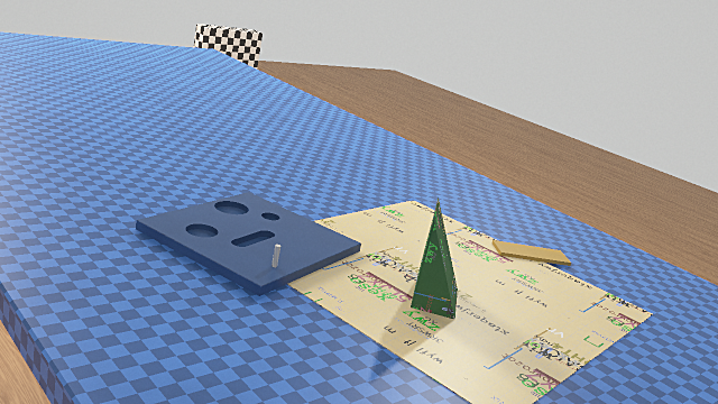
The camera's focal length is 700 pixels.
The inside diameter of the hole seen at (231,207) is 3.5 cm.
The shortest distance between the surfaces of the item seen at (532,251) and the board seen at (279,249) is 17.1 cm.
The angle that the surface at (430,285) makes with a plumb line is 0°.
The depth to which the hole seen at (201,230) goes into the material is 0.6 cm.
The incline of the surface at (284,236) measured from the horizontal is 0°.
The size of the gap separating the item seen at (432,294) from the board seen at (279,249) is 6.7 cm.
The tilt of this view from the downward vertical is 71°.
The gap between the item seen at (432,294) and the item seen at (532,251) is 12.5 cm.
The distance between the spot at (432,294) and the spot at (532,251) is 23.2 cm.
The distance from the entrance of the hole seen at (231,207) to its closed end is 0.6 cm.
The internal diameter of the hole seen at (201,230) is 3.0 cm.
